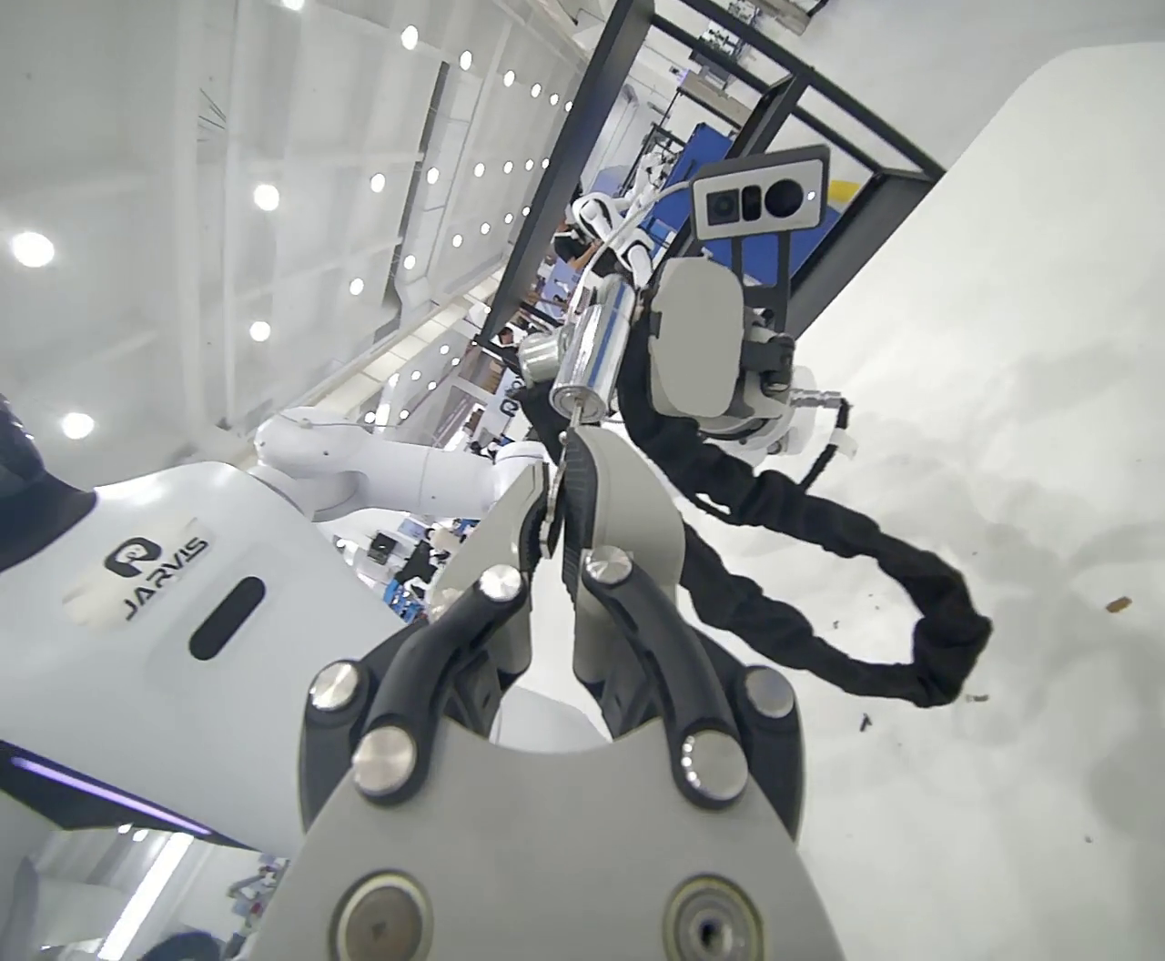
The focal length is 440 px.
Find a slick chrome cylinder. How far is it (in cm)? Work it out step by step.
Location: (584, 385)
Edge pixels: (571, 339), (621, 357)
Size in pixels = √((621 − 571)² + (357 − 339)²) = 53 px
Physical size ≈ 1.6 cm
Distance from the camera = focal length × physical size / size in pixels = 440 × 1.6 / 53 = 13.3 cm
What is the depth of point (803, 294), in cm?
119.7
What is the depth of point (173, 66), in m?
2.099
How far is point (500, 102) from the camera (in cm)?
544.5
